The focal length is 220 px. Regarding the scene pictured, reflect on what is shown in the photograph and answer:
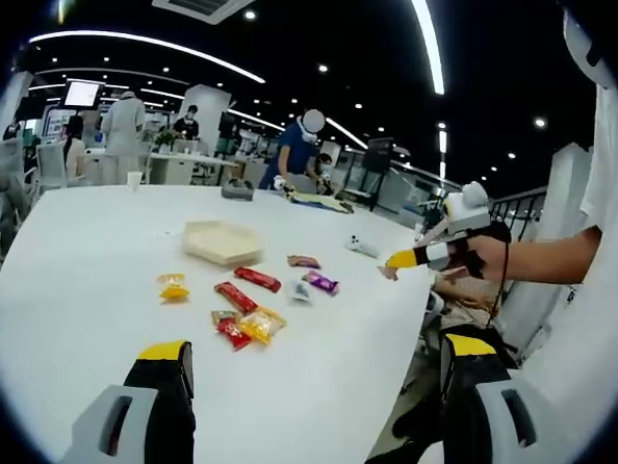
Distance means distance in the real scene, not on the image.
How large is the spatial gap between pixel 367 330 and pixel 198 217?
59.6cm

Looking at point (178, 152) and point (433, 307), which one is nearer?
point (433, 307)

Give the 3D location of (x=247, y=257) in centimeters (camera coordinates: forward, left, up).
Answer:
(47.0, 13.6, -5.5)

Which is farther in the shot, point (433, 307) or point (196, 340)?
point (433, 307)

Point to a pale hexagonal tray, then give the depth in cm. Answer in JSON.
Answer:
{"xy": [221, 240], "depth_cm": 54.1}

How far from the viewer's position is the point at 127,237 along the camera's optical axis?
15.47 inches

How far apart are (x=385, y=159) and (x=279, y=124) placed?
472.2 centimetres

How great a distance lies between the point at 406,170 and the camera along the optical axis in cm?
582.8

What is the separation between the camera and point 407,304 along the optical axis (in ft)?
1.652

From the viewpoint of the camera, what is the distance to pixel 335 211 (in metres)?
1.495

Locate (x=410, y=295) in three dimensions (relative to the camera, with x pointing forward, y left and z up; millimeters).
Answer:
(555, -285, -178)

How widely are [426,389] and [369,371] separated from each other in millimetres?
1154

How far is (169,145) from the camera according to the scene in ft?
8.331

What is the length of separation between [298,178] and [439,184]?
5.424 m

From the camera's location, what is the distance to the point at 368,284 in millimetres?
555

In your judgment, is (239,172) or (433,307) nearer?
(433,307)

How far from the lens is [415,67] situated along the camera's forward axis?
2.188m

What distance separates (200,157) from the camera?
10.134 feet
